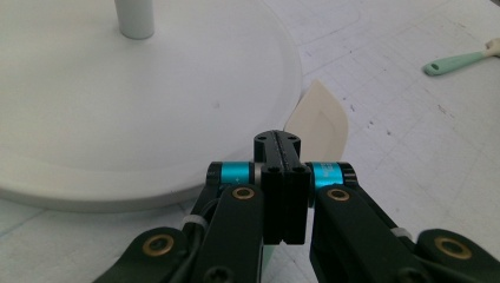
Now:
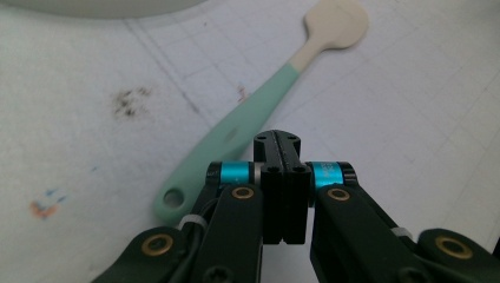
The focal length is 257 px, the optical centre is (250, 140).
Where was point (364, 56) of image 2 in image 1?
[441, 203]
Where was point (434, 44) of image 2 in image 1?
out of view
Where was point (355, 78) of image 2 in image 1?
hidden
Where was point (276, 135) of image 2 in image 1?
on the gripper
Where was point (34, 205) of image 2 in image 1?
out of view
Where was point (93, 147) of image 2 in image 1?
out of view
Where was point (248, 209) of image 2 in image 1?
on the gripper
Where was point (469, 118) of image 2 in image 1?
out of view
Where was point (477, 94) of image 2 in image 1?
out of view
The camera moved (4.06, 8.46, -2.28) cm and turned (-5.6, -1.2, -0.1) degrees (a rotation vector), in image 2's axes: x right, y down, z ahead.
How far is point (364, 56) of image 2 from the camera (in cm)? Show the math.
In image 1: (441, 203)
Lens distortion: small
Without the rotation = (441, 203) rotated by (5.6, 1.2, 0.1) degrees = (446, 178)
Shift in y = 178 − 56 = 122 px
Pixels from centre = 178 − 140 = 38 px
Depth = (focal length × move down − pixels from centre × move ahead) ÷ shift = (257 × 8.46 − 38 × (-2.28)) ÷ 122 = (2174.22 − (-86.64)) ÷ 122 = 2260.86 ÷ 122 = 18.5 cm
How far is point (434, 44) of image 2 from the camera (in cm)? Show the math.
In image 1: out of view, so can't triangulate
Depth ≈ 21.4 cm
